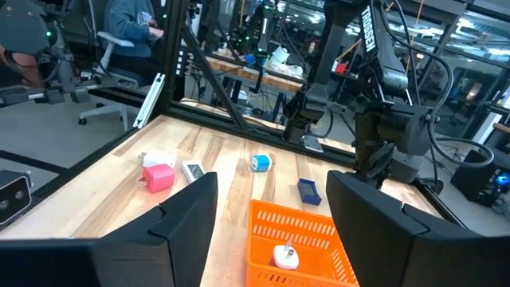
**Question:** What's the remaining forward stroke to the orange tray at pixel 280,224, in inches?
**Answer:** approximately 8.6 in

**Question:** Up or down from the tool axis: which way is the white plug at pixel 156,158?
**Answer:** down

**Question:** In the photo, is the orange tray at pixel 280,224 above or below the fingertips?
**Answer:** below

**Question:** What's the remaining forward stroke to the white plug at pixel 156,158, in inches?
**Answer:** approximately 12.7 in

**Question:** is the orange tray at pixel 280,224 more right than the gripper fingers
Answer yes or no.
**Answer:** yes

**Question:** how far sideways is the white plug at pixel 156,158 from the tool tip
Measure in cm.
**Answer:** left: 18.3 cm

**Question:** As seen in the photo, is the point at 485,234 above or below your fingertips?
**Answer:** below

